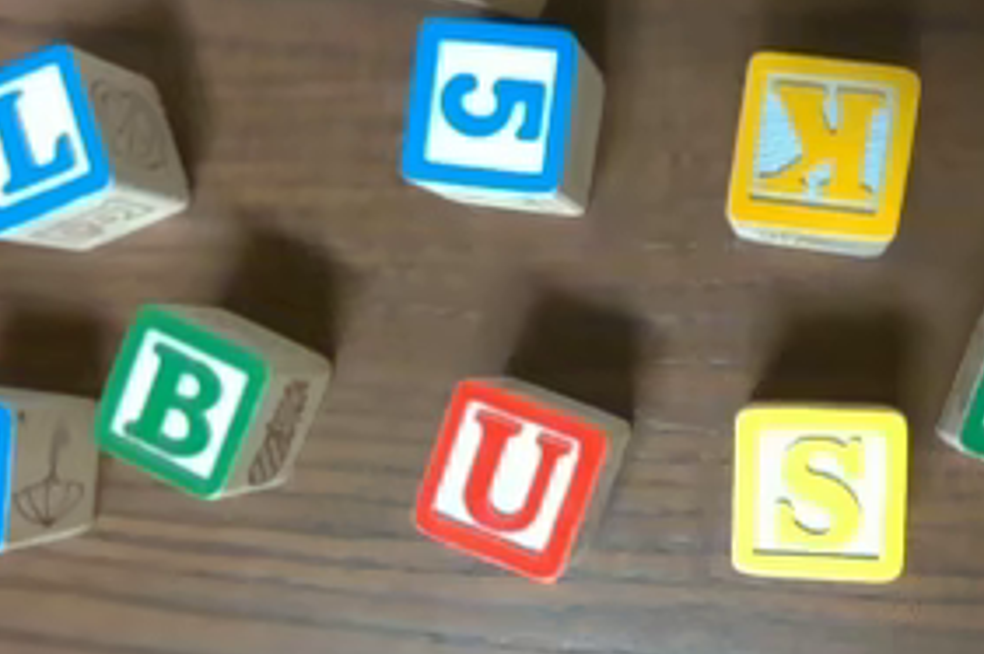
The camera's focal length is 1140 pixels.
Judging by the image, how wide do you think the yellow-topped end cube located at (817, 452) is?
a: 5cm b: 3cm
b
